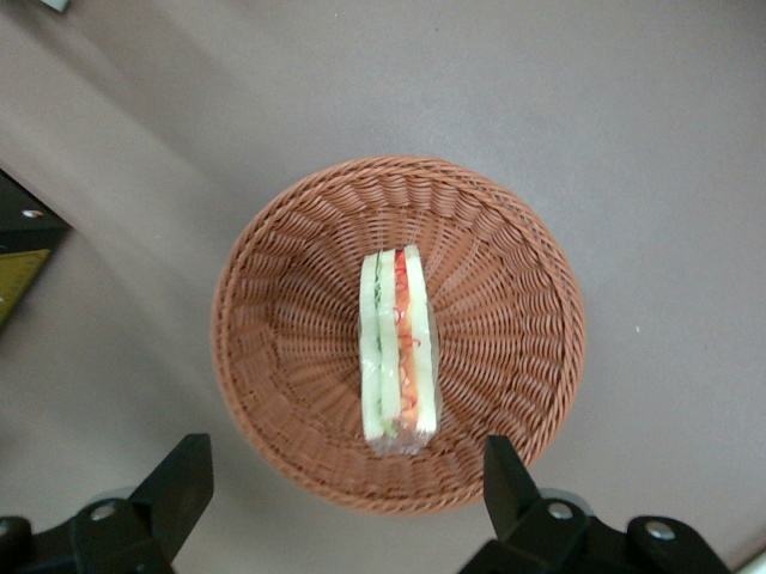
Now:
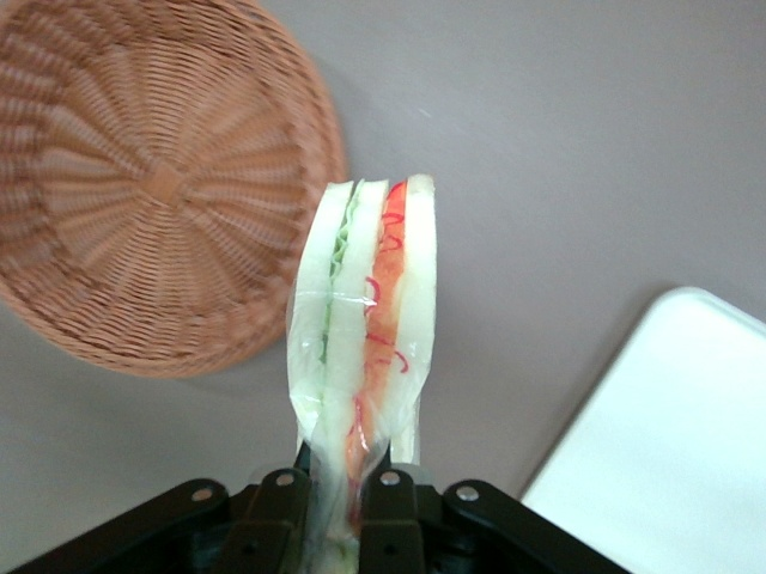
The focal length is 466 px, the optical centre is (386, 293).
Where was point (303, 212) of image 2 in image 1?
[510, 390]
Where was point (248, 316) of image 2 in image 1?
[438, 470]
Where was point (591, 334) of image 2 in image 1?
[724, 547]
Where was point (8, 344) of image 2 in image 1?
[194, 423]
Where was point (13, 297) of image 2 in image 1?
[242, 410]
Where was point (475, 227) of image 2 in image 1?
[649, 433]
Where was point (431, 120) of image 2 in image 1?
[641, 336]
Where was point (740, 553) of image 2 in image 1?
out of view
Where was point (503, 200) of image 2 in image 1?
[681, 417]
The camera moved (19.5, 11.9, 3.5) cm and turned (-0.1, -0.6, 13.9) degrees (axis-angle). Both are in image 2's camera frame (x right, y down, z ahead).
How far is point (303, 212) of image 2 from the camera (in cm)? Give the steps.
Match in image 1: (510, 390)
Lens distortion: small
With the camera's turn undone = (510, 390) rotated by (0.1, 0.6, -13.9) degrees = (535, 356)
Parallax in x = 535 − 303 = 232 px
Pixels from centre = 535 − 386 = 149 px
Depth = (focal length × move right − pixels from centre × move ahead) ÷ parallax = (466 × 19.5 − 149 × 3.5) ÷ 232 = (9087 − 521.5) ÷ 232 = 8565.5 ÷ 232 = 36.9 cm
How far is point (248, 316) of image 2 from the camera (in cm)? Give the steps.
Match in image 1: (438, 470)
Lens distortion: small
With the camera's turn undone = (438, 470) rotated by (0.1, 0.6, -13.9) degrees = (484, 451)
Parallax in x = 484 − 248 = 236 px
Pixels from centre = 484 − 386 = 98 px
Depth = (focal length × move right − pixels from centre × move ahead) ÷ parallax = (466 × 19.5 − 98 × 3.5) ÷ 236 = (9087 − 343) ÷ 236 = 8744 ÷ 236 = 37.1 cm
